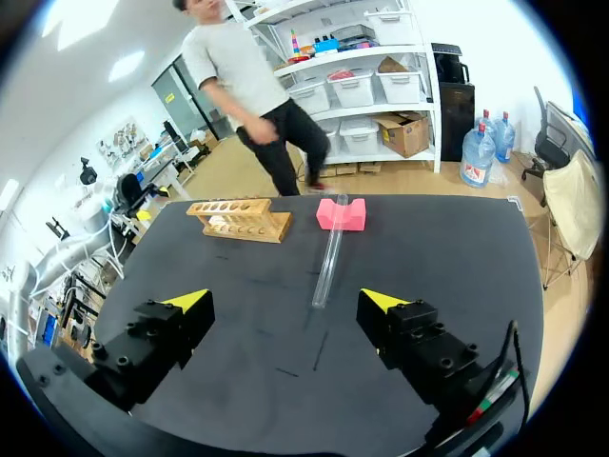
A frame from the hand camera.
**Which is further off, pixel (314, 293) or pixel (206, 105)?**
Pixel (206, 105)

**Estimate the camera's range to the pink block at (357, 216).**
31.4cm

**What's the 3D distance the pink block at (357, 216) to pixel (314, 293)?**
13.9cm

**Find the distance between pixel (331, 105) and the camera.**
131.2cm

**Which one is closer up, pixel (228, 267) or pixel (328, 163)?**
Pixel (228, 267)

